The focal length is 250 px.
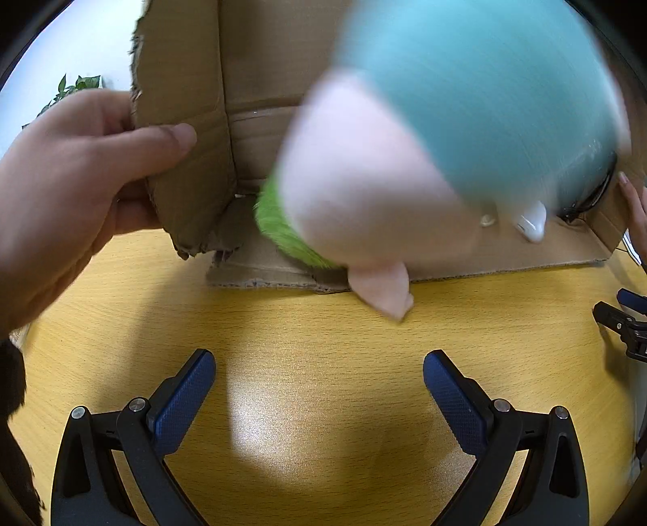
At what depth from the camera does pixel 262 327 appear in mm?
122

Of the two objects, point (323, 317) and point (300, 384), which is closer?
point (300, 384)

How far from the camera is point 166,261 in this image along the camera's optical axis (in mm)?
149

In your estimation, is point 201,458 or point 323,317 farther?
point 323,317

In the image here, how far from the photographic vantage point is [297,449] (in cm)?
8.8

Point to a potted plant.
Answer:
(73,87)

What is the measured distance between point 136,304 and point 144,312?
0.011m

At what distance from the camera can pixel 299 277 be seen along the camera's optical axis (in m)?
0.135

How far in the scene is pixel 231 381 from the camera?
10.5 cm

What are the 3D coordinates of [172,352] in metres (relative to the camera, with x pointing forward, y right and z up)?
(0.112, -0.078, -0.039)

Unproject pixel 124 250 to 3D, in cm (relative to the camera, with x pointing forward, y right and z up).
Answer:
(15.8, -16.1, 2.4)

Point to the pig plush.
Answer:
(404, 154)

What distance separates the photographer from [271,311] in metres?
0.128

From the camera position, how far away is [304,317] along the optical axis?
12.6 cm

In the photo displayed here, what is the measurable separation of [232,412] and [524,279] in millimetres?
206

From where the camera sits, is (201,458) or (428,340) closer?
(201,458)

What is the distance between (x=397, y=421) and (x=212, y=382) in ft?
0.285

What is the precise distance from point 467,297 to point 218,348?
0.472ft

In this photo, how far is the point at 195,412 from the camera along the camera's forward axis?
3.26 inches
